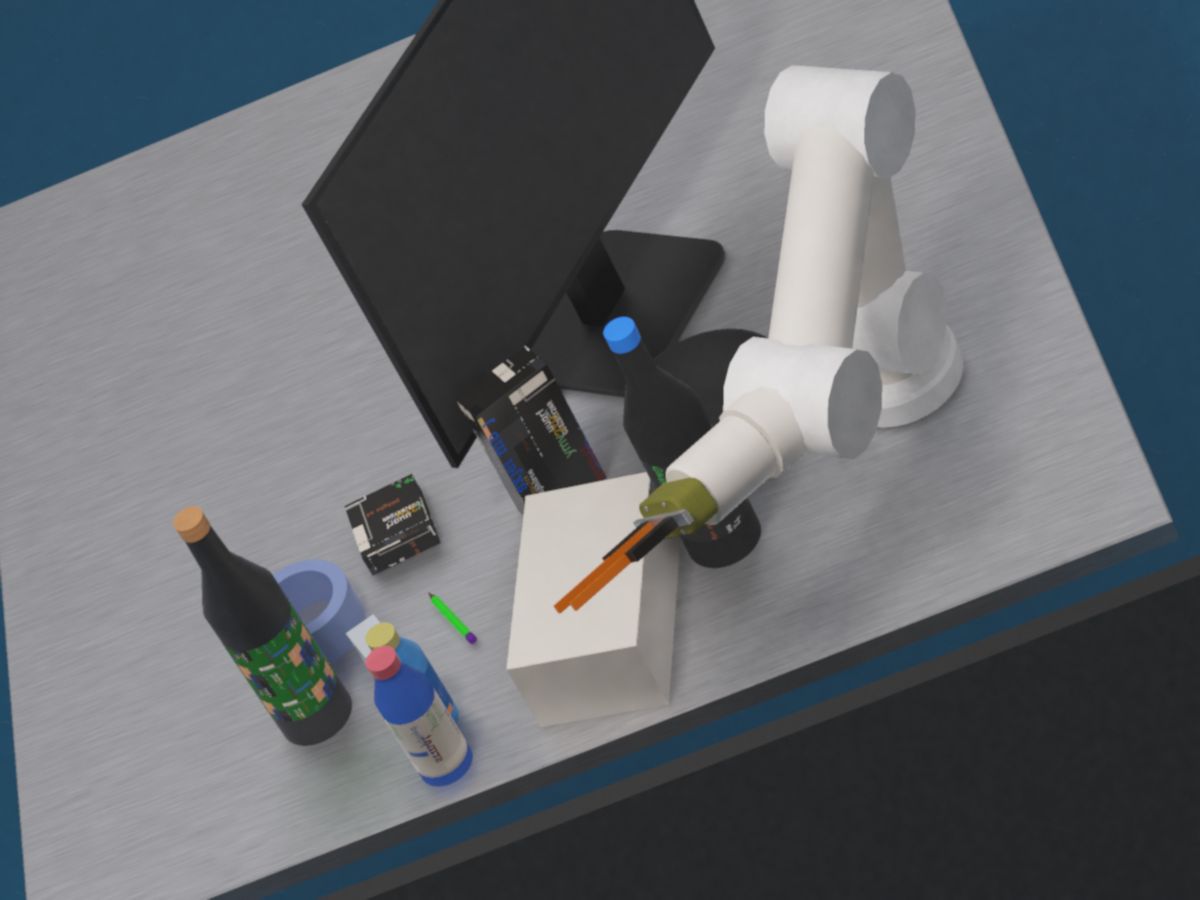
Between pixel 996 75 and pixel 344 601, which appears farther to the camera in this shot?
pixel 996 75

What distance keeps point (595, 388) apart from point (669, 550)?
0.927ft

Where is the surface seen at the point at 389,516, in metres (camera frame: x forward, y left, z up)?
(3.693, 0.214, -0.068)

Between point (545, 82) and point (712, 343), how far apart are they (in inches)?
12.37

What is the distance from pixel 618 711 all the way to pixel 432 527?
344 millimetres

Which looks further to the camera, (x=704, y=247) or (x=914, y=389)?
(x=704, y=247)

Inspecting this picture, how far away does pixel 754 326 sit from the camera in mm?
3733

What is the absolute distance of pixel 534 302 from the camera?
367.3 centimetres

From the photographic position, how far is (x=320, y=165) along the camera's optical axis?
13.698 ft

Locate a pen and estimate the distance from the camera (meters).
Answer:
(453, 619), 3.588 meters

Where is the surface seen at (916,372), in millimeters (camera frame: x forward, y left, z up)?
(3516, -306, 75)

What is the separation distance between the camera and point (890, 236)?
347.5 centimetres

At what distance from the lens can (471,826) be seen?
4425 mm

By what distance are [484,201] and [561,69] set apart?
17.8cm

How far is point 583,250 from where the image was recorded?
373.5cm

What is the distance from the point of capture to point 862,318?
349.4 centimetres

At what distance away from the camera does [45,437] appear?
4020 mm

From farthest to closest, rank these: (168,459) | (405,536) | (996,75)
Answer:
(996,75)
(168,459)
(405,536)

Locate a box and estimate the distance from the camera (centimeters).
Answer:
[608, 630], 338.7 centimeters
